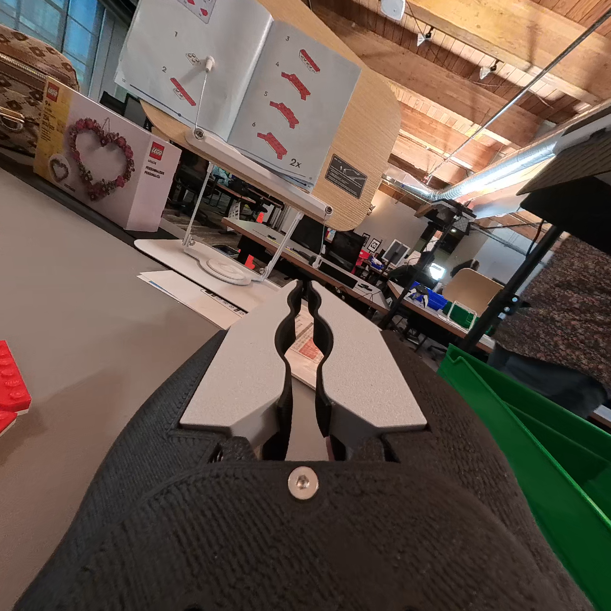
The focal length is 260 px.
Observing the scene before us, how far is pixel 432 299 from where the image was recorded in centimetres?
190.5

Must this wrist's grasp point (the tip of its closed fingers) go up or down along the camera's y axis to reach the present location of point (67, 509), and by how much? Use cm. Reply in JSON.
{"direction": "down", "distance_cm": 9.8}

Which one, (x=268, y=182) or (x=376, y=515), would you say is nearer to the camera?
(x=376, y=515)

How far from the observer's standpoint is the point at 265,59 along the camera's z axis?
0.321 meters

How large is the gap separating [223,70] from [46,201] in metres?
0.289

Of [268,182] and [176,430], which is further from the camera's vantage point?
[268,182]

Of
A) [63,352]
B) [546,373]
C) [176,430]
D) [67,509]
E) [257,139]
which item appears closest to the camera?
[176,430]

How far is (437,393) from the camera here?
0.072 meters

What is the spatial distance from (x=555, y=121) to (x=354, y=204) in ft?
15.920

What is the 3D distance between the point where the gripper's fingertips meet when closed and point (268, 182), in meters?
0.244

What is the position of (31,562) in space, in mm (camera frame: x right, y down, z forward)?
(-97, 91, 91)

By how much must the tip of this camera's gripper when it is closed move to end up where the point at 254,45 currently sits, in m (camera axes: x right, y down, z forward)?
(-0.063, -0.308, 0.165)

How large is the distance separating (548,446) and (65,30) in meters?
8.771

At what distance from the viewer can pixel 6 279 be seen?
7.72 inches

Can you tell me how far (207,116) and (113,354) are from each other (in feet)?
0.978

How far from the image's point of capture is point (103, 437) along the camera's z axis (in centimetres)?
13.5

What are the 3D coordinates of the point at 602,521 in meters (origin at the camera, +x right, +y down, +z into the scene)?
(0.119, 0.086, 0.103)

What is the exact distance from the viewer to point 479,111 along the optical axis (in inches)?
138.35

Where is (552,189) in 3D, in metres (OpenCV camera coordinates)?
(0.359, -0.168, 0.373)

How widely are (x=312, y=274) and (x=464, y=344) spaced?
1.265m

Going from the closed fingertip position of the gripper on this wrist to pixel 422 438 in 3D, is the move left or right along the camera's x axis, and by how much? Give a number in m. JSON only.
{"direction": "right", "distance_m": 0.028}

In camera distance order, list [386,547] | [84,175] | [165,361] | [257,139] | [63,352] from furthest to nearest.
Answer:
[84,175]
[257,139]
[165,361]
[63,352]
[386,547]

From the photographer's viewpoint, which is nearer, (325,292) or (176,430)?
(176,430)

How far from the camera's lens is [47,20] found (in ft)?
15.604

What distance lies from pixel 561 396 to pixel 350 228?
87.6 centimetres

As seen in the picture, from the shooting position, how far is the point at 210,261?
408mm

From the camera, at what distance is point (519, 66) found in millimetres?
2480
